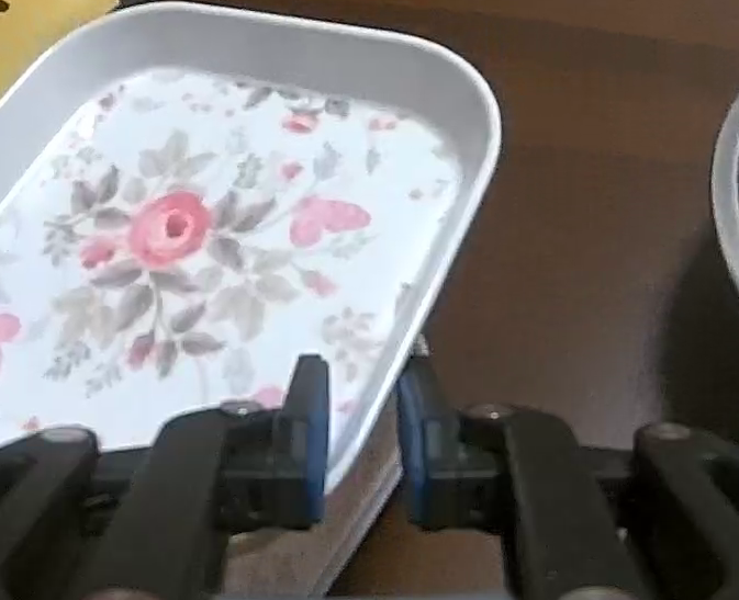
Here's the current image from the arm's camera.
[request] How far from the camera would you say the spot at pixel (437, 18) is, in mm? Number only.
[reply] 403
[request] what is distance of the spot at pixel (24, 294) to the camera
Measure in mm. Number only.
[reply] 193
[request] How far does the spot at pixel (248, 324) lie from the point of view of this shot, in mm? Number only.
[reply] 179
[request] The spot at pixel (202, 466) from the spot at pixel (248, 324), distance, in mm? Number only.
[reply] 89
[request] How far is the spot at pixel (78, 289) from me, looking through this camera, in mm? Number only.
[reply] 191
[request] How far back from the lens is the spot at pixel (231, 146), in mm? Number only.
[reply] 206
[request] Verify: the spot at pixel (142, 167) has smaller depth from the camera than the spot at pixel (202, 466). Answer yes or no.
[reply] no
